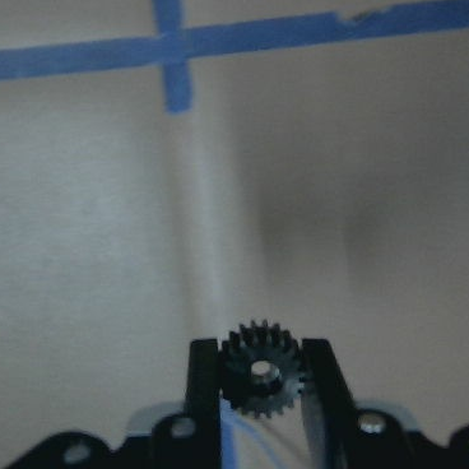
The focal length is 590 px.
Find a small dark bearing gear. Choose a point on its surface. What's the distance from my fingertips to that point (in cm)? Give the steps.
Where the fingertips would meet: at (258, 378), depth: about 16.0 cm
Small dark bearing gear: at (261, 370), depth: about 15.5 cm
Forward = object depth - fingertip depth = 15.5 - 16.0 = -0.5 cm
Right of the fingertips: about 0.0 cm
Down from the fingertips: about -0.4 cm
Total distance = sqrt(forward^2 + right^2 + down^2) = sqrt((-0.5)^2 + 0.0^2 + (-0.4)^2) = 0.6 cm
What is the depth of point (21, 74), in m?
0.200
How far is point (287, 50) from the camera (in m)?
0.195
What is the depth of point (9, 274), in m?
0.211
